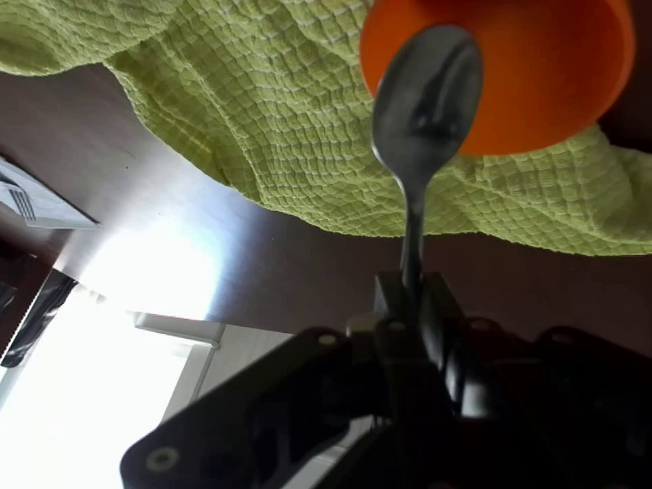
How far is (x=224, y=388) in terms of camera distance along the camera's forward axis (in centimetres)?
10.2

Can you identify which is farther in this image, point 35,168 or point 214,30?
point 35,168

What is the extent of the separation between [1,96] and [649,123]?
18.47 inches

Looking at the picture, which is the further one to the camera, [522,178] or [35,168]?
[35,168]

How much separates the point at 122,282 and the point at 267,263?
418 mm

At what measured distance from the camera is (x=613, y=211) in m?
0.274

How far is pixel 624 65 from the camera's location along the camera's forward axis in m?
0.135

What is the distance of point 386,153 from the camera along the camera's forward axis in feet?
0.503

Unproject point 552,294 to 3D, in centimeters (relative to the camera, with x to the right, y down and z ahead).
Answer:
(20.4, 4.5, 45.1)

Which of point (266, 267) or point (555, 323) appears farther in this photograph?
point (266, 267)

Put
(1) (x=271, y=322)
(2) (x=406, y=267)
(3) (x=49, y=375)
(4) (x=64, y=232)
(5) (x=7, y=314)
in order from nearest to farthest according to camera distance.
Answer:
1. (2) (x=406, y=267)
2. (4) (x=64, y=232)
3. (1) (x=271, y=322)
4. (5) (x=7, y=314)
5. (3) (x=49, y=375)

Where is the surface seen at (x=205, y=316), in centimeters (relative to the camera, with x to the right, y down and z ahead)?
(-22.5, 13.6, 92.9)

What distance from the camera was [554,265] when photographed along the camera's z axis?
1.327ft

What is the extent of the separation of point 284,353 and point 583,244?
0.285 meters

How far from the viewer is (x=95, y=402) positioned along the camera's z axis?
179.4 centimetres

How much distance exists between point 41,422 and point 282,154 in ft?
6.485

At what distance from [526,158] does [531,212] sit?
2.34 inches

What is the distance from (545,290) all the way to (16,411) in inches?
82.67

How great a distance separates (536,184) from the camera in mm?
276

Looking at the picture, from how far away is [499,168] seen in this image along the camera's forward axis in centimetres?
28.3

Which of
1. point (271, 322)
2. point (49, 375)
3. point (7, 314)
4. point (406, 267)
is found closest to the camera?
point (406, 267)

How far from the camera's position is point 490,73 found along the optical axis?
6.35 inches

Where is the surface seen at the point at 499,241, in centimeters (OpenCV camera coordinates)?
(13.7, -0.2, 39.5)
